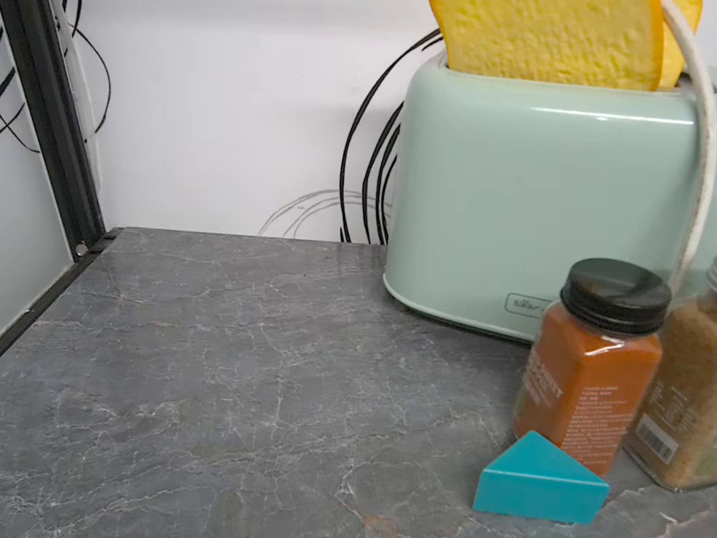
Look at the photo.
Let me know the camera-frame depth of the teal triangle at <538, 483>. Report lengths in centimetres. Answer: 23.4 centimetres
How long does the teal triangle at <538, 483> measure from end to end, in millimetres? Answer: 56 millimetres
